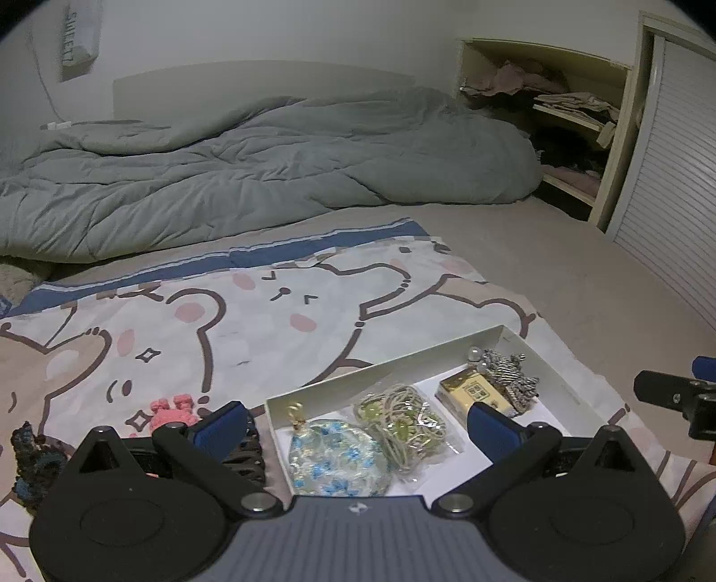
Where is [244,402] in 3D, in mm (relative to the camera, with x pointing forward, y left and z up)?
(348, 125, -83)

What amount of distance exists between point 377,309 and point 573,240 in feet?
2.360

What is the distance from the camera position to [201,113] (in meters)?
0.859

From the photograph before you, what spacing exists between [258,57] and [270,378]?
1.111 meters

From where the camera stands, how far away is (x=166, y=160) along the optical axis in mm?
692

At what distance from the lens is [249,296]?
48.5 centimetres

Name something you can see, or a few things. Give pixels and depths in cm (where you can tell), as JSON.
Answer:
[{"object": "yellow card pack", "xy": [474, 392], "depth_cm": 34.7}, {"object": "grey-white braided rope", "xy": [510, 371]}, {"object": "grey duvet", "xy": [268, 165], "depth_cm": 71.2}, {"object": "blue floral pouch", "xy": [336, 452], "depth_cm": 27.9}, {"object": "shallow white box", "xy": [384, 371], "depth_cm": 35.7}]

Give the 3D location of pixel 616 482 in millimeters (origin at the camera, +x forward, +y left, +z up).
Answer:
(54, -60, -36)

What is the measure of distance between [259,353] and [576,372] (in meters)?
0.433

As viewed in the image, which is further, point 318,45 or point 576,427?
point 318,45

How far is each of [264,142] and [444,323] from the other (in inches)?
27.72

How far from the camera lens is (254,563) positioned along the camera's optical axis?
43mm

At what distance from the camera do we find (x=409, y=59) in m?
1.040

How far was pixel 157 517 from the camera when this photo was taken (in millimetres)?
49

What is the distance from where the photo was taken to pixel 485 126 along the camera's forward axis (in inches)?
38.46

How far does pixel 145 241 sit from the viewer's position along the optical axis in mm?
572

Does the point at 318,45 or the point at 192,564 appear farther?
the point at 318,45

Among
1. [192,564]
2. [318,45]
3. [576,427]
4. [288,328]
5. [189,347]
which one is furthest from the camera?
[318,45]
